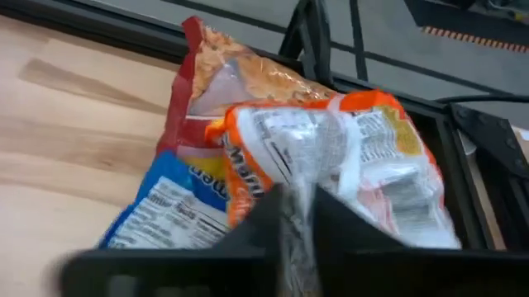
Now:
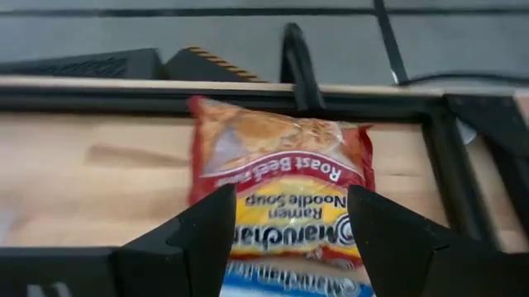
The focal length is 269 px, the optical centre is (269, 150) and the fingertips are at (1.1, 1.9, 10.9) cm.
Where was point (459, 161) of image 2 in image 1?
[460, 168]
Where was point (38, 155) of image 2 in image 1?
out of view
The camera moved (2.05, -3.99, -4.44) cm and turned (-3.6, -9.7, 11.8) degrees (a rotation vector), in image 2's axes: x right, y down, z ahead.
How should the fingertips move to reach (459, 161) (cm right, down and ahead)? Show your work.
In image 1: (460, 168)
Lens distortion: small
Corrected for the turn = (460, 168) rotated by (3.6, 9.7, -11.8) degrees = (537, 102)
Shift in x = 537 − 459 = 78 px
Pixels from centre = 537 − 269 = 268 px
Depth = (focal length × move right − pixels from centre × move ahead) / shift = (269 × 2.05 − 268 × (-4.44)) / 78 = (551.45 − (-1189.92)) / 78 = 1741.37 / 78 = 22.3 cm
Right of the camera ≈ 16.0 cm
Down from the camera ≈ 0.9 cm
From the fingertips = (right, down, depth) − fingertips = (16.0, 0.9, 22.3) − (1.1, 1.9, 10.9) = (14.9, -1.0, 11.4) cm
Would the fingertips close on that exact spot? no
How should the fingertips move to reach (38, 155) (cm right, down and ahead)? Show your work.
In image 1: out of view, so can't triangulate
Depth ≈ 24.6 cm
Right of the camera ≈ -21.4 cm
Down from the camera ≈ 0.5 cm
From the fingertips = (right, down, depth) − fingertips = (-21.4, 0.5, 24.6) − (1.1, 1.9, 10.9) = (-22.5, -1.4, 13.7) cm
Would the fingertips close on that exact spot? no
